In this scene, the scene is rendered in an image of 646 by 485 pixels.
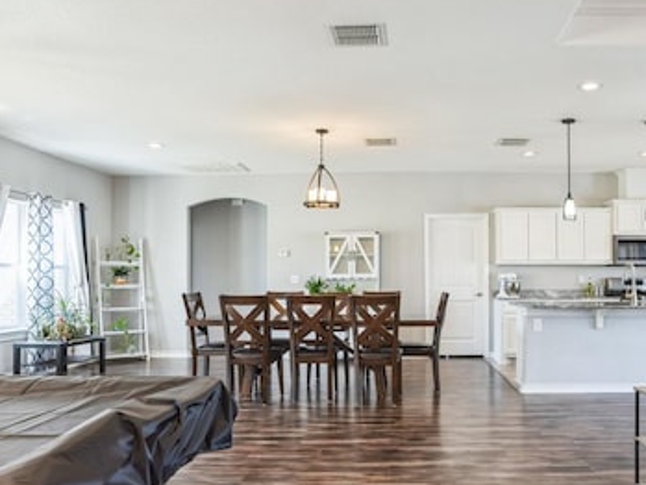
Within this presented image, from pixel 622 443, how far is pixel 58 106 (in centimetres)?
547

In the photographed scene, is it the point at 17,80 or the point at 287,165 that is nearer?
the point at 17,80

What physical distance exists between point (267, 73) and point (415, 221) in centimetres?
451

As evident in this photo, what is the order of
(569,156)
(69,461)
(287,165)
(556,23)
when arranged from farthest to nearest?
(287,165) > (569,156) > (556,23) > (69,461)

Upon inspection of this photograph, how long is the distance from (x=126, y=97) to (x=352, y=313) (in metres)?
2.69

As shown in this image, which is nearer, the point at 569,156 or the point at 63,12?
the point at 63,12

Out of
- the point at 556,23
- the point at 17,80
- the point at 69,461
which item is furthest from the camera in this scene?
the point at 17,80

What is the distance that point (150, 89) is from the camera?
200 inches

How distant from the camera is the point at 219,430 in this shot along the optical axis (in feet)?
6.42

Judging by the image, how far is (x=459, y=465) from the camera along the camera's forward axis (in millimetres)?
3367

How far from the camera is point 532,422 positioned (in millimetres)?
4294

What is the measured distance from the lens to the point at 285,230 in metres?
8.89

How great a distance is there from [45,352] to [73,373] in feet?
1.27

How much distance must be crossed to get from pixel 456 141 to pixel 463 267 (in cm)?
241

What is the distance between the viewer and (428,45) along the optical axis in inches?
153

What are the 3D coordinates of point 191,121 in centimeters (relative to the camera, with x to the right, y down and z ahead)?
(-126, -118, 604)

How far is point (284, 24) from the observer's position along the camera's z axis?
369 centimetres

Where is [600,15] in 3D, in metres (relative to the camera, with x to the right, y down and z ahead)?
(1.77, -1.43, 3.59)

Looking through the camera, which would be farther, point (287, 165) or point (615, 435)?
point (287, 165)

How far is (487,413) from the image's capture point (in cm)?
466

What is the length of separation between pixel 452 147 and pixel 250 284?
485 centimetres

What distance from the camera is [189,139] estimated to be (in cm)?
683

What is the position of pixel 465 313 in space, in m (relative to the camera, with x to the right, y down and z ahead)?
(2.12, 1.06, 8.31)
